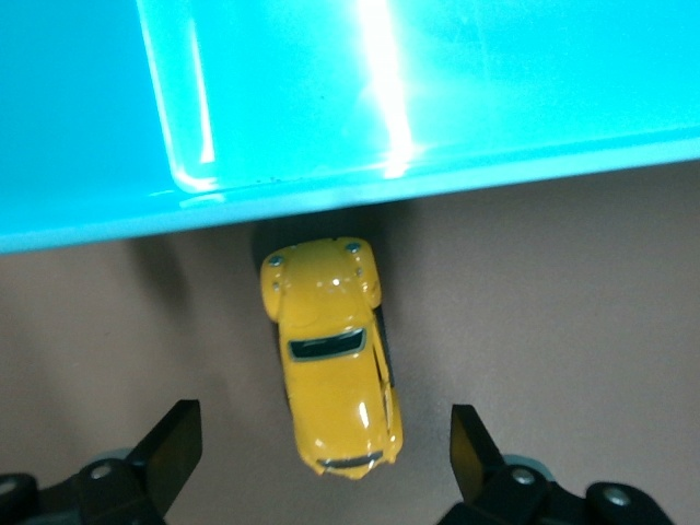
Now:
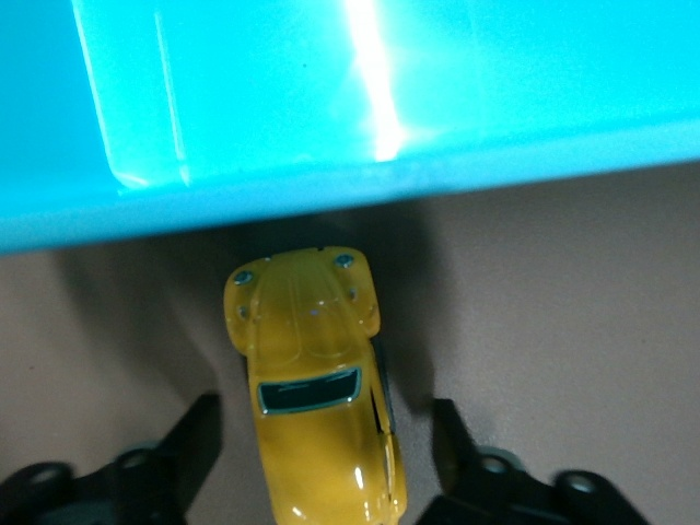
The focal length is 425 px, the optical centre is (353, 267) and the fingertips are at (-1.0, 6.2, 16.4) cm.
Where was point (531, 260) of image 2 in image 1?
[503, 249]
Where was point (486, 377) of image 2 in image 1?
[467, 343]
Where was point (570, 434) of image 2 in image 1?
[538, 391]
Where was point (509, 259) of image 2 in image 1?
[486, 247]
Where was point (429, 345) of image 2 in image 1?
[420, 315]
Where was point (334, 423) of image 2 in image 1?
[345, 369]
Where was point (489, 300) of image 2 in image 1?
[469, 280]
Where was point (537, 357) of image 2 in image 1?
[509, 327]
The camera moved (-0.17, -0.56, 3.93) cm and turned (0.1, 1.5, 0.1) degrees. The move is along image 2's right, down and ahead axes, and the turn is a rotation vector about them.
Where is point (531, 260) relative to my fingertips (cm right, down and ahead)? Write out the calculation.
In image 1: (503, 249)
Lens distortion: small
With the camera's turn undone = (503, 249) rotated by (-0.1, -1.5, -0.1) degrees = (491, 250)
Shift in x = 491 - 531 = -40 px
Pixels from centre = 491 - 353 = 138 px
Depth = (focal length · move right - pixels from centre · move ahead) / shift = (425 · (-0.17) - 138 · 3.93) / (-40) = (-72.25 - 542.34) / (-40) = -614.59 / (-40) = 15.4 cm
Right of the camera = (x - centre x) · depth / focal length = (531 - 353) · 15.4 / 425 = 6.4 cm
Down from the camera = (y - centre y) · depth / focal length = (260 - 267) · 15.4 / 425 = -0.3 cm
From the fingertips = (right, down, depth) - fingertips = (6.4, -0.3, 15.4) - (-1.0, 6.2, 16.4) = (7.4, -6.5, -1.0) cm
Would closing now pinch that exact spot? no
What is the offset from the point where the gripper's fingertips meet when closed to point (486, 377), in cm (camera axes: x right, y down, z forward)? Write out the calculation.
In image 1: (467, 343)
Lens distortion: small
With the camera's turn undone = (467, 343) rotated by (-0.1, -1.5, -0.1) degrees = (455, 343)
Shift in y = 343 - 377 = -34 px
Pixels from centre = 343 - 267 = 76 px
Depth = (focal length · move down - pixels from centre · move ahead) / shift = (425 · (-0.56) - 76 · 3.93) / (-34) = (-238 - 298.68) / (-34) = -536.68 / (-34) = 15.8 cm
Right of the camera = (x - centre x) · depth / focal length = (486 - 353) · 15.8 / 425 = 4.9 cm
Down from the camera = (y - centre y) · depth / focal length = (377 - 267) · 15.8 / 425 = 4.1 cm
From the fingertips = (right, down, depth) - fingertips = (4.9, 4.1, 15.8) - (-1.0, 6.2, 16.4) = (5.9, -2.1, -0.6) cm
Would closing now pinch that exact spot? no
